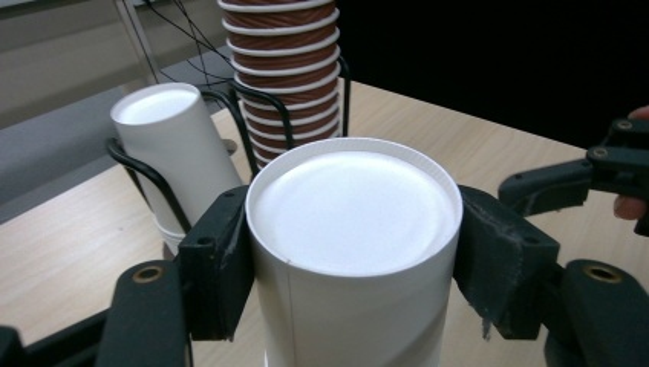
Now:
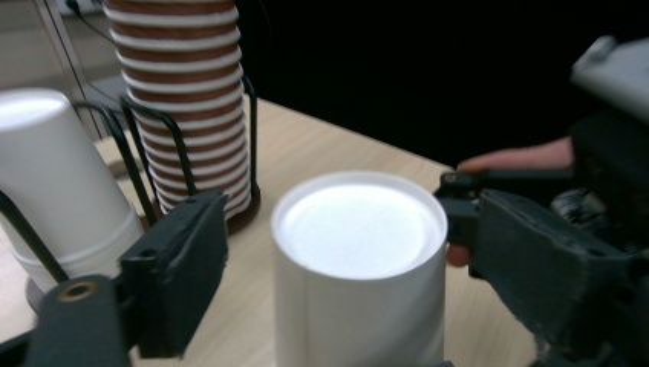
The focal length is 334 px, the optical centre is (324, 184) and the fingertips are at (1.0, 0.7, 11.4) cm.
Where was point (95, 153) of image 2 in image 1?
[216, 137]
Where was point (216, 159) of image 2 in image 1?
[312, 138]
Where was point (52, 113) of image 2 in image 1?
[189, 104]
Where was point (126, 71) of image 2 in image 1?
[235, 56]
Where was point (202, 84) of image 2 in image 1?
[305, 66]
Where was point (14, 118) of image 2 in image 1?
[162, 111]
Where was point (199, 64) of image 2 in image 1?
[302, 47]
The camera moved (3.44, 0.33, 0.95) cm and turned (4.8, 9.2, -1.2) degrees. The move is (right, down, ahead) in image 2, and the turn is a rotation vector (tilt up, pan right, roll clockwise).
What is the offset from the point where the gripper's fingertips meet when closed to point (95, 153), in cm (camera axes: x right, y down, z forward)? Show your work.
Match in image 1: (216, 137)
Lens distortion: small
Corrected for the turn = (216, 137) rotated by (-4.8, -9.2, 1.2) degrees = (155, 160)
Parallax in x = 155 - 95 = 60 px
Pixels from centre = 155 - 324 = -169 px
Depth = (focal length × move right - pixels from centre × move ahead) / parallax = (334 × 3.44 - (-169) × 0.95) / 60 = (1148.96 - (-160.55)) / 60 = 1309.51 / 60 = 21.8 cm
Right of the camera ≈ -15.1 cm
Down from the camera ≈ -2.0 cm
From the fingertips = (right, down, depth) - fingertips = (-15.1, -2.0, 21.8) - (1.0, 0.7, 11.4) = (-16.1, -2.7, 10.4) cm
Between the fingers? no
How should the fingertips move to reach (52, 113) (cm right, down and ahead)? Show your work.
Match in image 1: (189, 104)
Lens distortion: small
Corrected for the turn = (189, 104) rotated by (-4.8, -9.2, 1.2) degrees = (126, 124)
Parallax in x = 126 - 52 = 74 px
Pixels from centre = 126 - 324 = -198 px
Depth = (focal length × move right - pixels from centre × move ahead) / parallax = (334 × 3.44 - (-198) × 0.95) / 74 = (1148.96 - (-188.1)) / 74 = 1337.06 / 74 = 18.1 cm
Right of the camera ≈ -14.9 cm
Down from the camera ≈ -3.9 cm
From the fingertips = (right, down, depth) - fingertips = (-14.9, -3.9, 18.1) - (1.0, 0.7, 11.4) = (-15.9, -4.6, 6.7) cm
Between the fingers? no
